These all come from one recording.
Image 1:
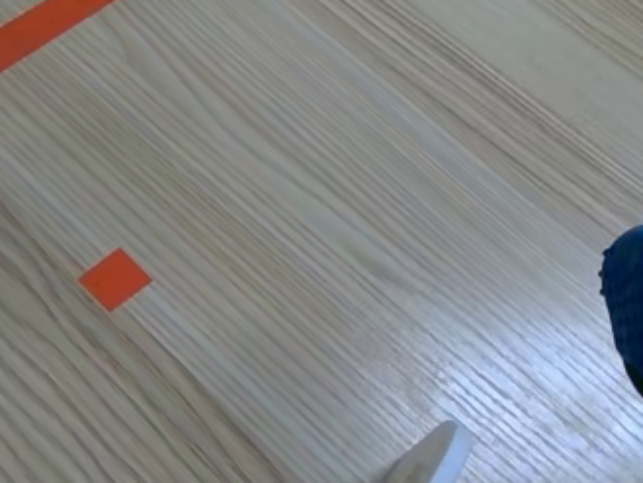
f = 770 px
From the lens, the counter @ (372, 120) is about thirty-four centimetres away.
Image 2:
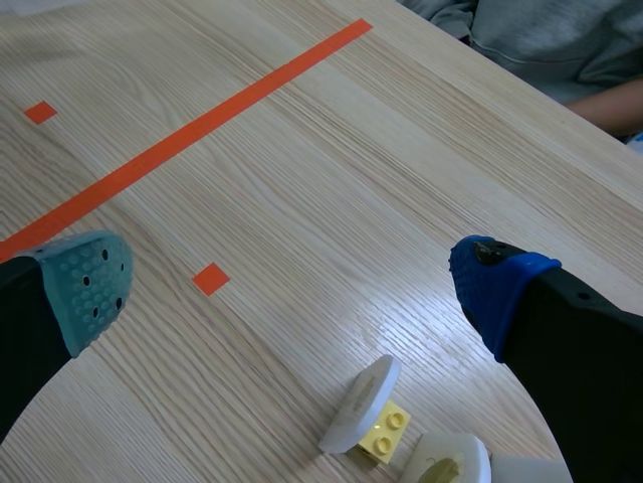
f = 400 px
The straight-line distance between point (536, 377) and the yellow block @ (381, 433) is seventeen centimetres.
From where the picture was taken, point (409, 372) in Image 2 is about twenty-seven centimetres away.
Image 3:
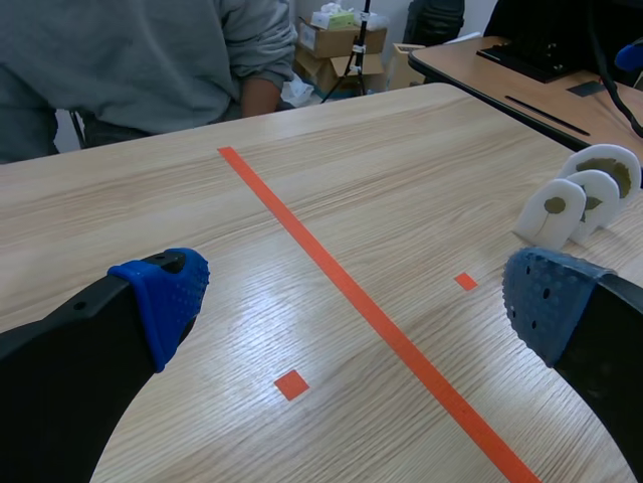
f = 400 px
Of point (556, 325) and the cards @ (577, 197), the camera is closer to point (556, 325).
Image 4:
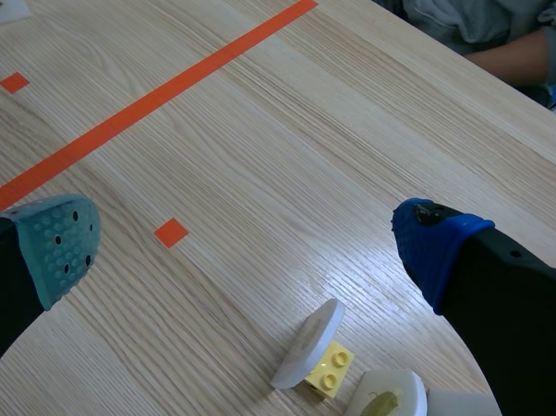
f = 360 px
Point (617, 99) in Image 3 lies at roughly eighty-two centimetres from the camera.
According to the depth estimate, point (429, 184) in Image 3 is fifty-three centimetres from the camera.
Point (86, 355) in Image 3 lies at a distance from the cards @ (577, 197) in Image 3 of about forty-eight centimetres.
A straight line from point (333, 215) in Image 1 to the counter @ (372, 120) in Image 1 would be five centimetres long.
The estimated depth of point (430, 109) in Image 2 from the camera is forty centimetres.
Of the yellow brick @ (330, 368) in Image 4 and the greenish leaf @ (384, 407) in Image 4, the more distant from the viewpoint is the yellow brick.
